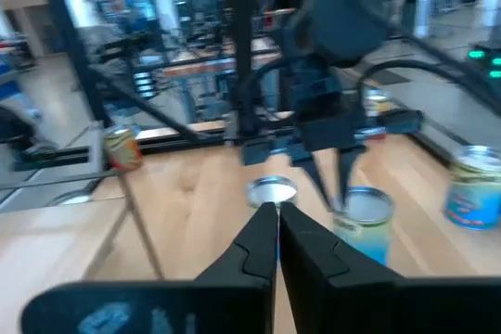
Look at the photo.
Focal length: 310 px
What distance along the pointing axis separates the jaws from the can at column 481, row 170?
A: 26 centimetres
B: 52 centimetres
A
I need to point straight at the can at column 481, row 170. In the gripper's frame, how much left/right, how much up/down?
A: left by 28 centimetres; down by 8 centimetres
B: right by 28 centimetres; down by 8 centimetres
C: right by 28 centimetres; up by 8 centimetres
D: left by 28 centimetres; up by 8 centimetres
B
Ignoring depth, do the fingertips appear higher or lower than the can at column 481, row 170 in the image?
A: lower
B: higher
A
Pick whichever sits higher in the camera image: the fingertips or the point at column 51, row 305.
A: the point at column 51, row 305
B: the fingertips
B
